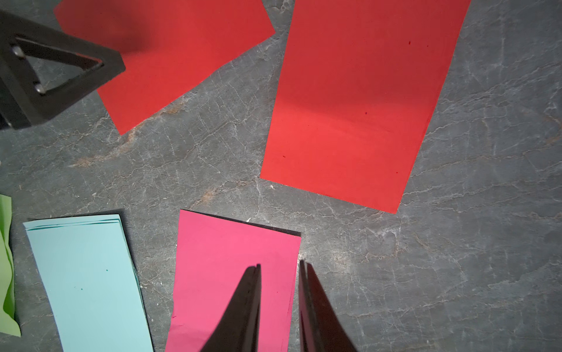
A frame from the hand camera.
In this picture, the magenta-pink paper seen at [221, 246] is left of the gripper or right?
Left
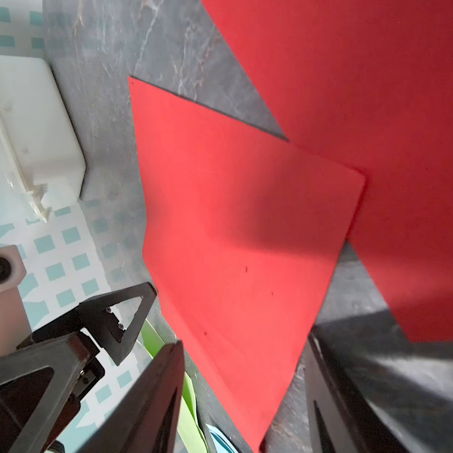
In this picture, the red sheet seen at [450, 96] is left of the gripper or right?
Right
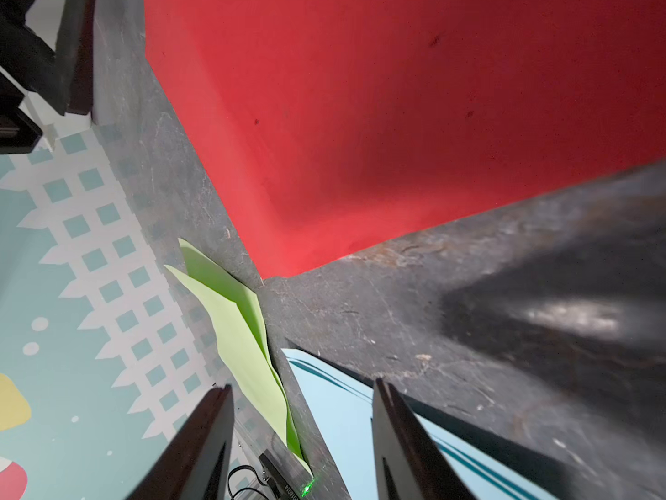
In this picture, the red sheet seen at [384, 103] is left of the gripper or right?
Right
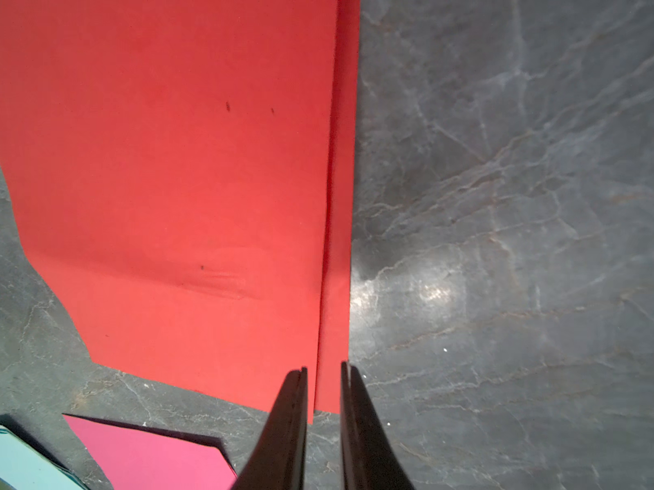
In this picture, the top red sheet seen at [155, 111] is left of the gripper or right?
Left
